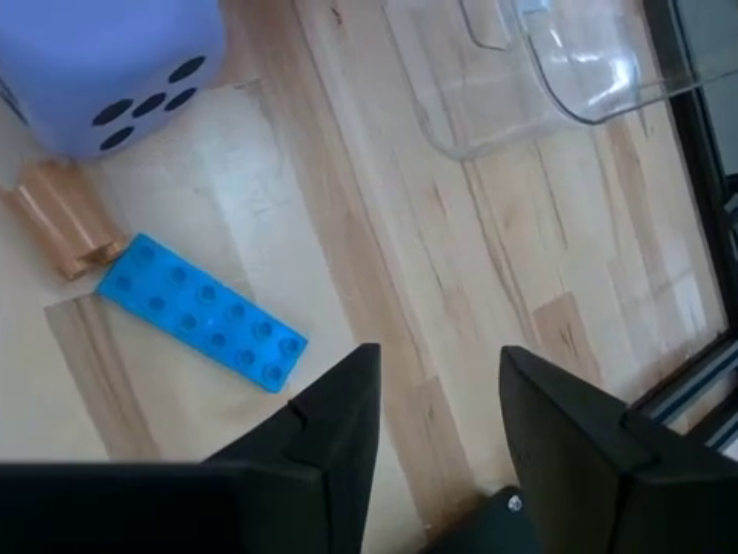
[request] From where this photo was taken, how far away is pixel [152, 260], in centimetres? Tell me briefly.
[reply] The camera sees pixel [152, 260] at a depth of 23.3 cm.
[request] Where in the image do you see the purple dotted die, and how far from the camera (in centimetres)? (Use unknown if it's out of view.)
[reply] [89, 54], 16.5 cm
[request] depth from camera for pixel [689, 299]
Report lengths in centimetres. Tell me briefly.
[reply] From the lens, pixel [689, 299] is about 42.6 cm away.
